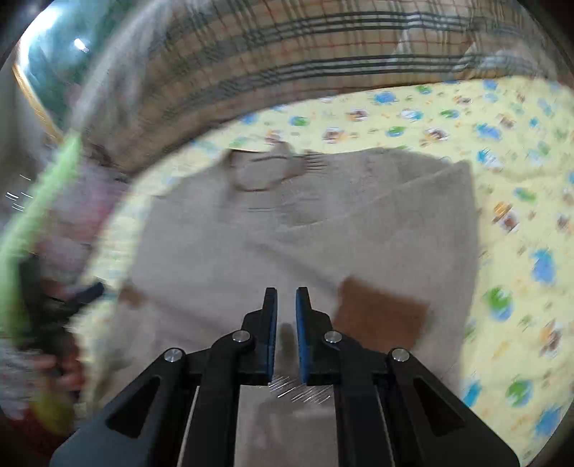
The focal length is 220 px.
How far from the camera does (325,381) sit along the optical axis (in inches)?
2.52

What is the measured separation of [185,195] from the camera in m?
0.32

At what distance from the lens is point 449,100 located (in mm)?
194

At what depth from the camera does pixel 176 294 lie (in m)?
0.23

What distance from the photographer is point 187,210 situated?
296mm

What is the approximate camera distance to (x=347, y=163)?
218mm

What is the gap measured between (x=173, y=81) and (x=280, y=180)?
0.33 m

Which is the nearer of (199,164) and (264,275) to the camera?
(264,275)

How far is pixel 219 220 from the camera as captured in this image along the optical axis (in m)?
0.26

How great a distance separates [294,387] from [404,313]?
9.2cm

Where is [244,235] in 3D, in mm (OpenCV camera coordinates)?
(-44, -2, 238)

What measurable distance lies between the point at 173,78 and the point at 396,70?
397 mm

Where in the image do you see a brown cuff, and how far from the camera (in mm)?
[382,312], 122 mm

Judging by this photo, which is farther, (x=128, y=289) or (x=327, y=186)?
(x=128, y=289)

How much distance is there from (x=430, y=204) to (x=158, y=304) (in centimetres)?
30.4

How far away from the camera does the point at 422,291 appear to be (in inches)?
5.00

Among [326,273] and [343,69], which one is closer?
[326,273]

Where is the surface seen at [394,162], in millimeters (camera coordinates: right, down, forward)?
(100, -69, 177)
